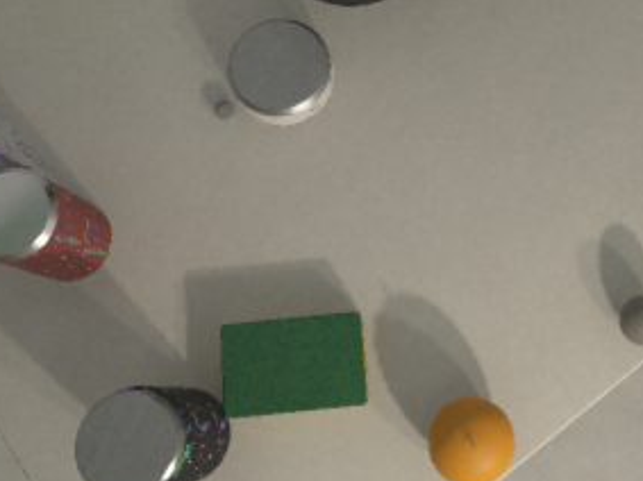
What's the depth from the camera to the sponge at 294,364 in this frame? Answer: 0.729 metres
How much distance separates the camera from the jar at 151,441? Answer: 0.612 metres
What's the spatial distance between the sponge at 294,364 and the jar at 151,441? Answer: 0.147 metres
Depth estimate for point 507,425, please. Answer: 0.685 metres
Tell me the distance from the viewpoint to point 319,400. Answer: 0.722 metres
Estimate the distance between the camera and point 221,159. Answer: 0.789 metres
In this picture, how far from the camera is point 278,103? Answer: 0.755 metres
